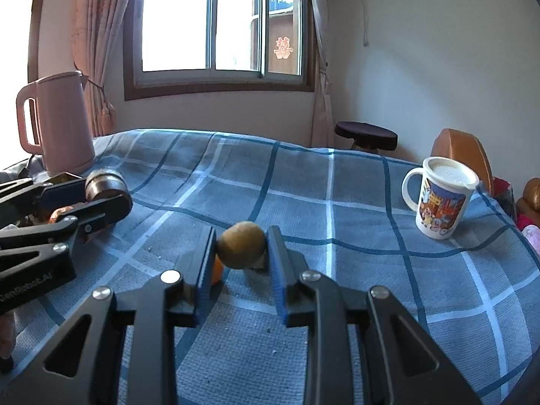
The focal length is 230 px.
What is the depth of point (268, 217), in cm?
30.5
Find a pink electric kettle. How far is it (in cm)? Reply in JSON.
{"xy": [57, 119], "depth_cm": 37.2}
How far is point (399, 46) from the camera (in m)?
1.62
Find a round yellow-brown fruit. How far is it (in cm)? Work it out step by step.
Location: (241, 245)
Edges: (222, 263), (260, 228)
Span in pixels = sqrt((260 - 222)^2 + (263 - 228)^2) = 52 px
Actual span: about 2.7 cm
Distance from the camera = focal length * actual span / span in pixels = 230 * 2.7 / 52 = 11.9 cm
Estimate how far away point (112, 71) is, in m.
1.00
